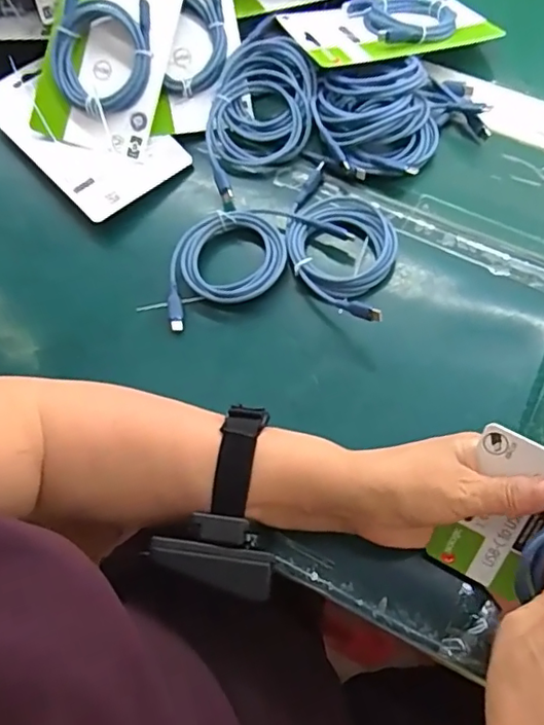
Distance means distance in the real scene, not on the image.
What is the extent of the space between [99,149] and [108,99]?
3.9 centimetres

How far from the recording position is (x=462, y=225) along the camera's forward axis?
46.5 cm

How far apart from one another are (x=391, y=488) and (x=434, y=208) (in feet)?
0.86

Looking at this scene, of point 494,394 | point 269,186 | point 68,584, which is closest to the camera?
point 68,584

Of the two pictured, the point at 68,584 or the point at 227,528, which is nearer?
the point at 68,584

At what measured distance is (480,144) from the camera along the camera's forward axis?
49.5 centimetres

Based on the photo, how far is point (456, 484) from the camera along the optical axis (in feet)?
1.00

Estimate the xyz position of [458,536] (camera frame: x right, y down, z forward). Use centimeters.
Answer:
(11.5, 10.8, 33.6)

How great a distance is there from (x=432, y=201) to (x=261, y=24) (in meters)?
0.23

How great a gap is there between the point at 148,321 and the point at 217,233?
9.2cm

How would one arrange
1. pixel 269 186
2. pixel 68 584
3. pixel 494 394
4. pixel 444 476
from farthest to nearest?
pixel 269 186, pixel 494 394, pixel 444 476, pixel 68 584

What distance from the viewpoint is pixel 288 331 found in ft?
1.47

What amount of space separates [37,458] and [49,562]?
0.382 feet

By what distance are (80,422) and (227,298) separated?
157mm

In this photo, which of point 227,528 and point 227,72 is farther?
point 227,72

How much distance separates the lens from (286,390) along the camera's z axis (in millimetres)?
432

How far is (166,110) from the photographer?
52.6 centimetres

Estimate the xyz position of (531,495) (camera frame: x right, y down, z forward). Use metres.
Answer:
(0.140, 0.073, 0.294)

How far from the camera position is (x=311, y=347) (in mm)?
441

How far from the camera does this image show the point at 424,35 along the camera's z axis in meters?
0.51

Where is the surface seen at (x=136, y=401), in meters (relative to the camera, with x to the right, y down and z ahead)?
(-0.083, 0.027, 0.372)

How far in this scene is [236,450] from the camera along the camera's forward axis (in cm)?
34.4
